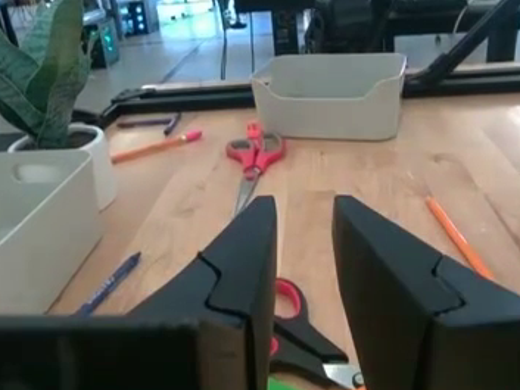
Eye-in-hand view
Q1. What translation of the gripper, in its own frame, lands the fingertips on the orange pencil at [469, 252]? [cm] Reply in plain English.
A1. Go 15.0 cm right, 15.5 cm down and 21.9 cm forward.

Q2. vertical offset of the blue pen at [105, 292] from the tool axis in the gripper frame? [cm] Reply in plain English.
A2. The up/down offset of the blue pen at [105, 292] from the tool axis, in the gripper's own frame, is 18.3 cm down.

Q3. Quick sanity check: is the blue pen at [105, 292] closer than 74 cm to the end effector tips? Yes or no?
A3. Yes.

